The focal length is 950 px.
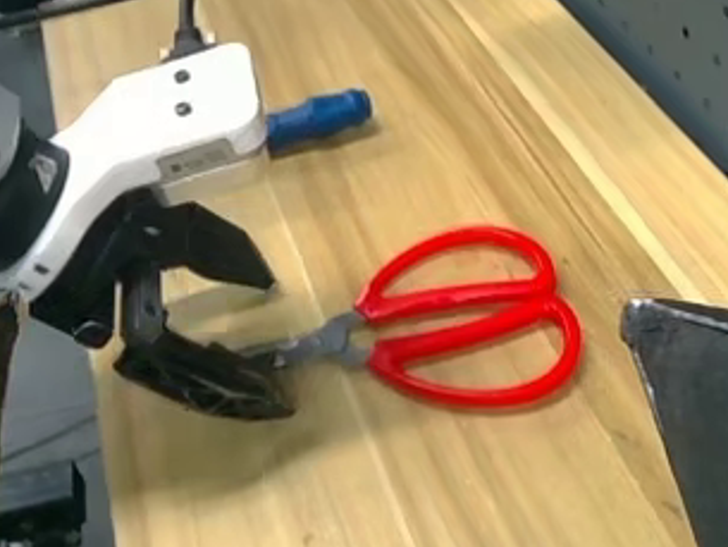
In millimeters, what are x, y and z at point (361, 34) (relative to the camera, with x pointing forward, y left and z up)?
(532, 1, 136)

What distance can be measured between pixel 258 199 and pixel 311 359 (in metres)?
0.100

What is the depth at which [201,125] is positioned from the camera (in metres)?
0.287

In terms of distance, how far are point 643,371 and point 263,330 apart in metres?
0.287

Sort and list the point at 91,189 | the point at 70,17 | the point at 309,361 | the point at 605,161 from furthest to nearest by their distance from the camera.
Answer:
the point at 70,17 → the point at 605,161 → the point at 309,361 → the point at 91,189

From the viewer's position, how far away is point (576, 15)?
53.0 centimetres

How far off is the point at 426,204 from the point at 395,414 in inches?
4.50

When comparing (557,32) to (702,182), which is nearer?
(702,182)

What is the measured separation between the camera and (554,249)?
16.11 inches

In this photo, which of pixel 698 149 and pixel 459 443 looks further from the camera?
pixel 698 149

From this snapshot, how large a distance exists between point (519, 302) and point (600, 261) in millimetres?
42

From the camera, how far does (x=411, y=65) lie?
0.508 meters

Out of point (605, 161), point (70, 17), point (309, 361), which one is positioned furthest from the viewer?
point (70, 17)

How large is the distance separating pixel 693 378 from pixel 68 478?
0.865m

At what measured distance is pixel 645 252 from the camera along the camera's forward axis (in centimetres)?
40.5

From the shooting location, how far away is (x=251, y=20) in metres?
0.550

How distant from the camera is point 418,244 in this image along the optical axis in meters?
0.407

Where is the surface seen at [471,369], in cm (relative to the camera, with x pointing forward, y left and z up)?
(36.9, -4.0, -3.6)

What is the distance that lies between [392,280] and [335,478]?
0.096 meters

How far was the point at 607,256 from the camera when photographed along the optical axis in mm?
404

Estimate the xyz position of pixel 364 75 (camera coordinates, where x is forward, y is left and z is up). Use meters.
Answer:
(0.505, 0.000, 0.107)

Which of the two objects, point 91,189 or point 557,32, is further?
point 557,32

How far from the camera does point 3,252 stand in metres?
0.308
